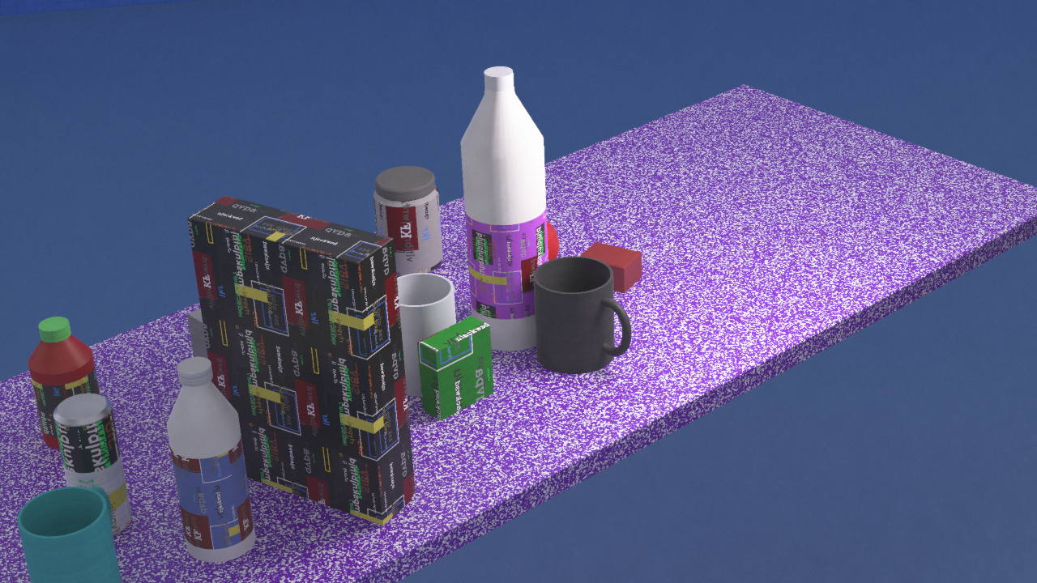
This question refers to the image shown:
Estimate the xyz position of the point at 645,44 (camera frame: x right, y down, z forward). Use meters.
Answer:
(0.339, -0.660, 4.667)

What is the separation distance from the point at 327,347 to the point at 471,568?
120.2 centimetres

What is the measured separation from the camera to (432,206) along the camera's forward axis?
6.714 feet

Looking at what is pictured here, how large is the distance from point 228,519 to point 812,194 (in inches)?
38.03

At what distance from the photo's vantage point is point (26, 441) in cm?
180.0

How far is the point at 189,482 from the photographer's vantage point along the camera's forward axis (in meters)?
1.567

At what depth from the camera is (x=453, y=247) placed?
7.036 feet

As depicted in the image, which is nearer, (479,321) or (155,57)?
(479,321)

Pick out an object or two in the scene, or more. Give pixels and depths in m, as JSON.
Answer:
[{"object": "bottle", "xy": [209, 467], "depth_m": 1.558}, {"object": "jar", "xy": [410, 217], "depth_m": 2.036}]

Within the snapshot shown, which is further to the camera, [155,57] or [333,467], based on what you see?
[155,57]

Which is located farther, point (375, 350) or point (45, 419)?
point (45, 419)

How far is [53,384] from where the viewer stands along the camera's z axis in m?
1.745

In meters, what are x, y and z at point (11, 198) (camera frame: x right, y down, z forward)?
(-1.157, -0.212, 3.981)

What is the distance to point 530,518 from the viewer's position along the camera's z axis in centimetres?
282.1

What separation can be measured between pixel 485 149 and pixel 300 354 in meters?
0.337

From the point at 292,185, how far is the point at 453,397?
2251 millimetres

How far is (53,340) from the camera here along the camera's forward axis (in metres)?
1.741

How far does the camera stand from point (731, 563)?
2.698 metres
